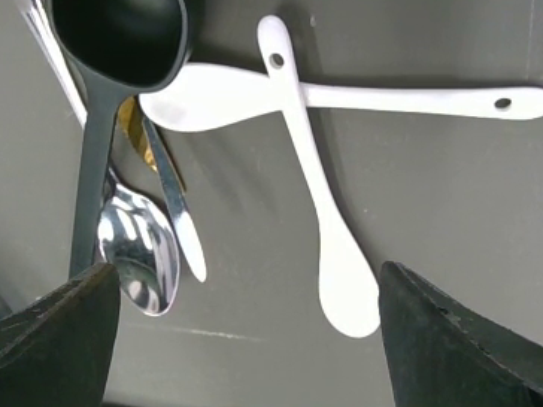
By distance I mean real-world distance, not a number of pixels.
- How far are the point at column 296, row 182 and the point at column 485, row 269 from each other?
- Roughly 76 mm
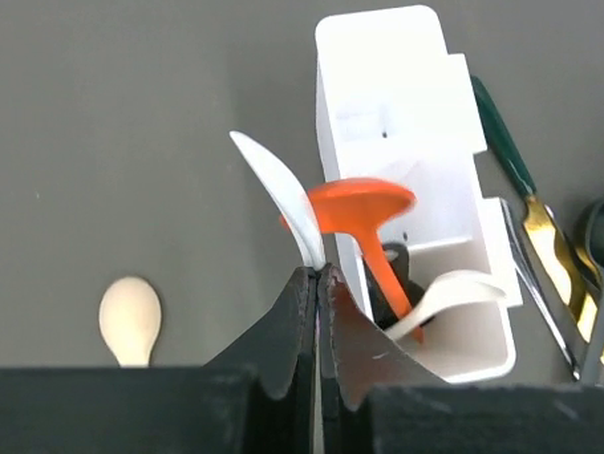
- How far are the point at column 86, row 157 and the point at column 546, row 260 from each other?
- Roughly 277 mm
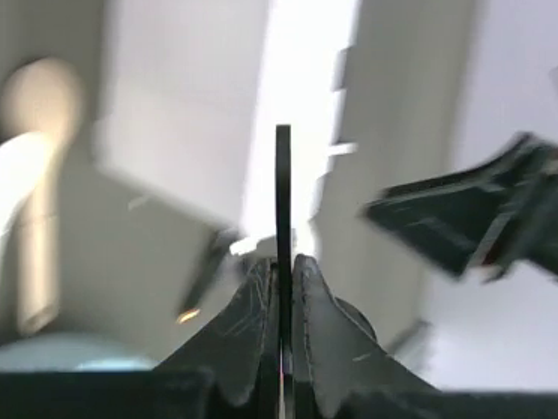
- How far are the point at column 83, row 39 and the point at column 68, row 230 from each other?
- Roughly 98 mm
